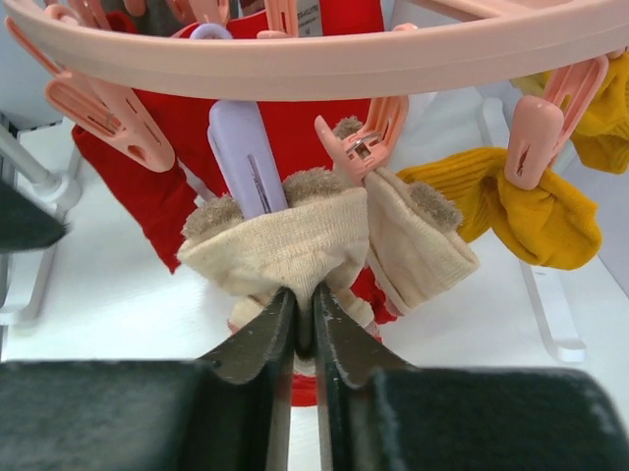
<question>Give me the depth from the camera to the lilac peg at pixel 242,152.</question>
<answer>about 11.7cm</answer>
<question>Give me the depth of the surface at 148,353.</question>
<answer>about 42.7cm</answer>
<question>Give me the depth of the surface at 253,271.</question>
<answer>about 13.0cm</answer>
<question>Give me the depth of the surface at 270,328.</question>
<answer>about 9.8cm</answer>
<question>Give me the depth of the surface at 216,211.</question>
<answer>about 13.2cm</answer>
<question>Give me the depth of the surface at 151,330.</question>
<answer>about 43.9cm</answer>
